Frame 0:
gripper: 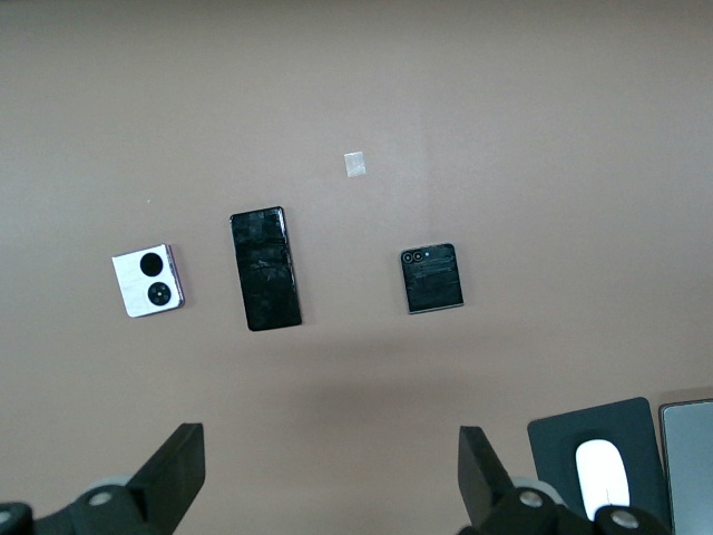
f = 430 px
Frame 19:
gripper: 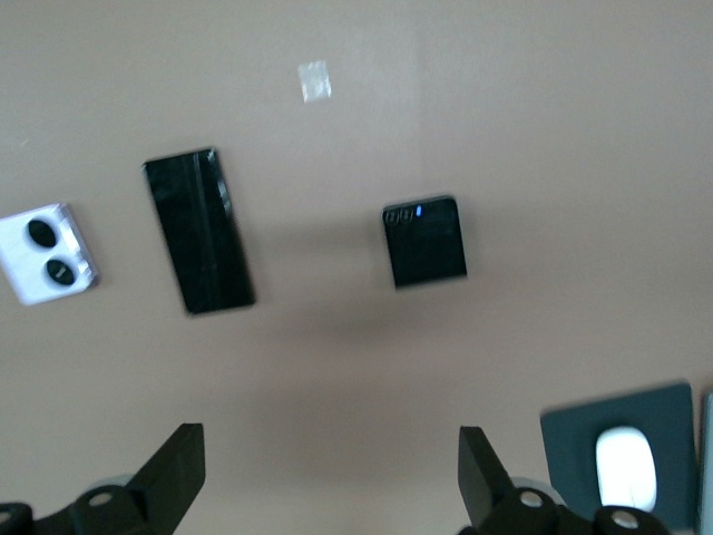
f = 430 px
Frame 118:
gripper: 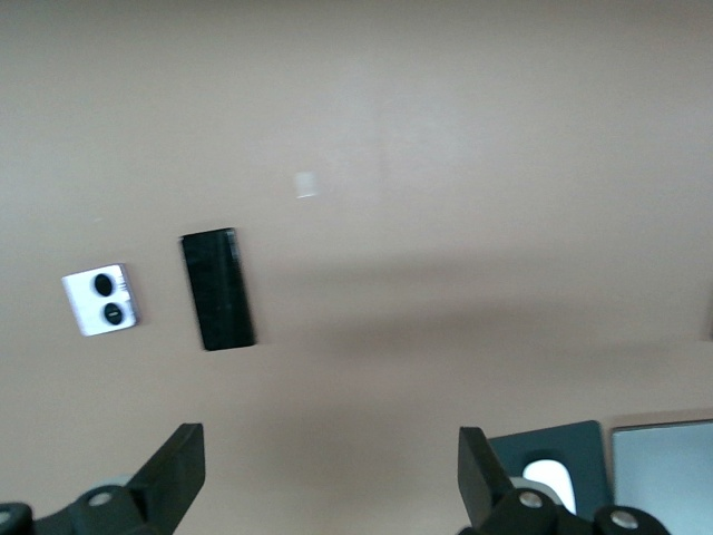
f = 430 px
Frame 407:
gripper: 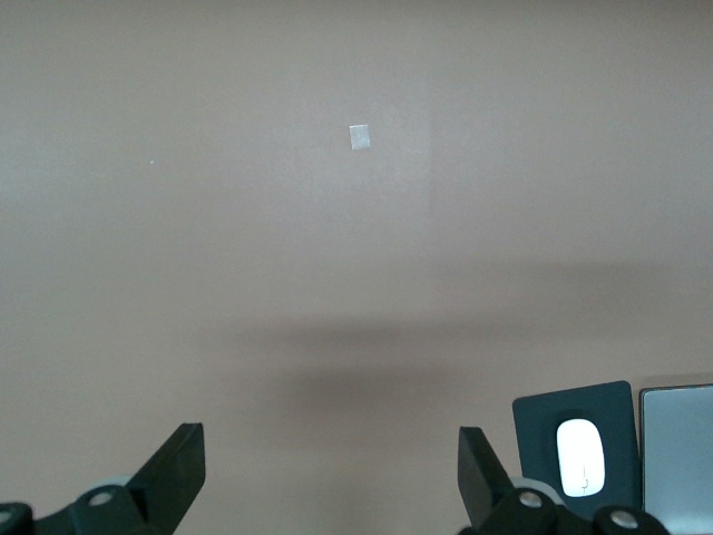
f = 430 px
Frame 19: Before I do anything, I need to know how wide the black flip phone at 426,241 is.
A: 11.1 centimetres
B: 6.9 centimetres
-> B: 6.9 centimetres
